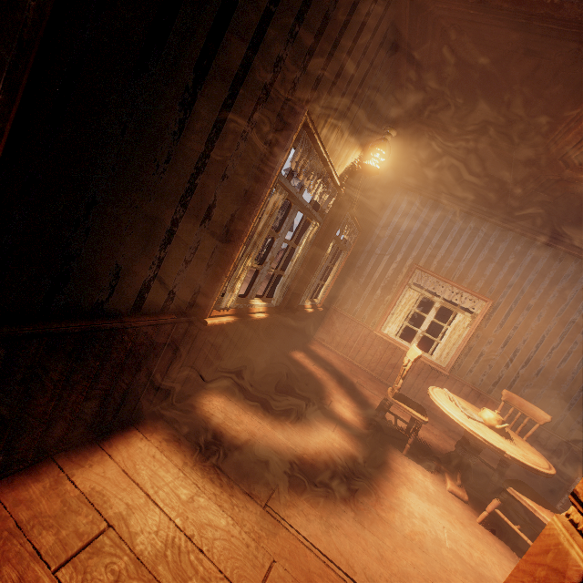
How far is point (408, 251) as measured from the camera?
6.06 m

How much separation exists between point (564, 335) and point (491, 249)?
76.0 inches

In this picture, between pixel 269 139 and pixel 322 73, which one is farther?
pixel 322 73

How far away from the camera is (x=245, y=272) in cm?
240

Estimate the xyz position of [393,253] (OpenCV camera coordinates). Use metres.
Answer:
(2.16, -0.80, 6.16)

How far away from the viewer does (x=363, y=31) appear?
2.20 m

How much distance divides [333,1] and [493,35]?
1.66 meters

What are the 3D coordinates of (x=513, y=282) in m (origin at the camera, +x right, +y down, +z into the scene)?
(4.14, -0.16, 5.44)

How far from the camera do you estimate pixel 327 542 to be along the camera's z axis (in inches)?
75.2

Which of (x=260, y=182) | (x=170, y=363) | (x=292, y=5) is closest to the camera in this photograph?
(x=292, y=5)

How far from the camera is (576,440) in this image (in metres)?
5.07

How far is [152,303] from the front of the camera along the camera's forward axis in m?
1.72

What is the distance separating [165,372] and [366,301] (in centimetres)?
492

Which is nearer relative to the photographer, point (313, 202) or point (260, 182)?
point (260, 182)

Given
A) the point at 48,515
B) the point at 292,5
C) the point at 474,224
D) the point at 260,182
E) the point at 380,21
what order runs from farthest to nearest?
the point at 474,224
the point at 380,21
the point at 260,182
the point at 292,5
the point at 48,515

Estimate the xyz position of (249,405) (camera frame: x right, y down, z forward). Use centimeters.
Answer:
(-43, 115, 294)

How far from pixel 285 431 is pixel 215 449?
2.76 ft

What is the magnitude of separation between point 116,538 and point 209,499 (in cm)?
54

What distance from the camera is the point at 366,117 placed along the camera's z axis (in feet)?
10.0

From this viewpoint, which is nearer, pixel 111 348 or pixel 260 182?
pixel 111 348

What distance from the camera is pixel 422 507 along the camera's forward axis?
277cm

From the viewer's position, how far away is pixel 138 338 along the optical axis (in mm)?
1705

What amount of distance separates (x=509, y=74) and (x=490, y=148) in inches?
50.3
